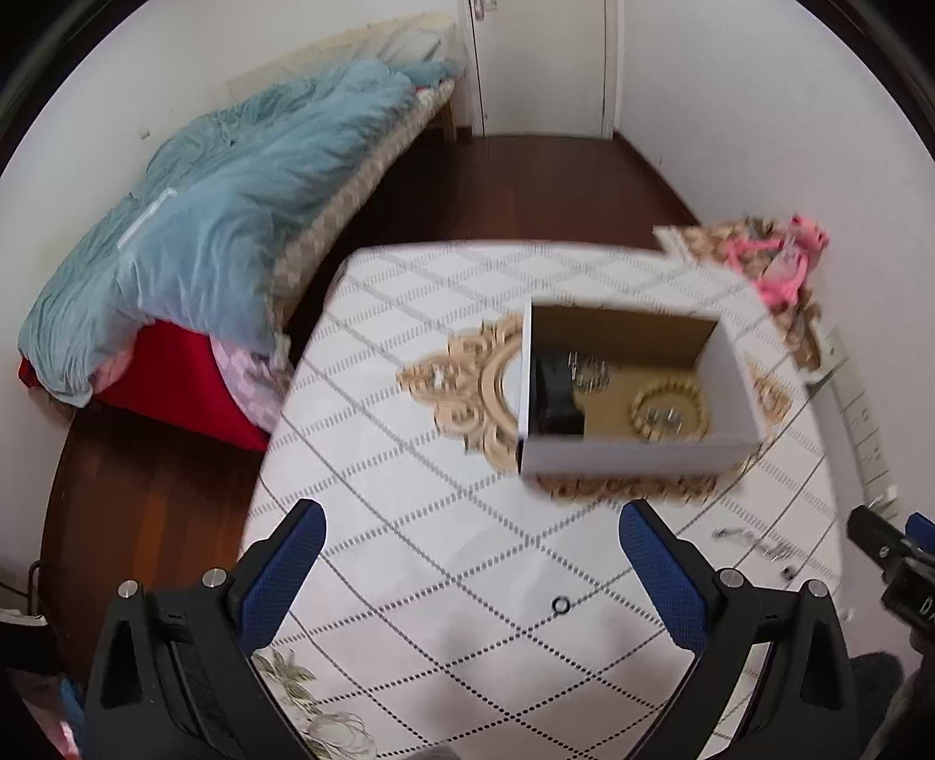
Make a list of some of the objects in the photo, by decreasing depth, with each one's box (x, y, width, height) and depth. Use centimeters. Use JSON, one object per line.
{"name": "beaded bracelet", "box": [631, 378, 78, 63], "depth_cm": 27.0}
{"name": "white cardboard box", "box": [517, 301, 249, 177], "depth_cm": 22.2}
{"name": "small black ring", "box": [551, 596, 21, 19], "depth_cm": 21.3}

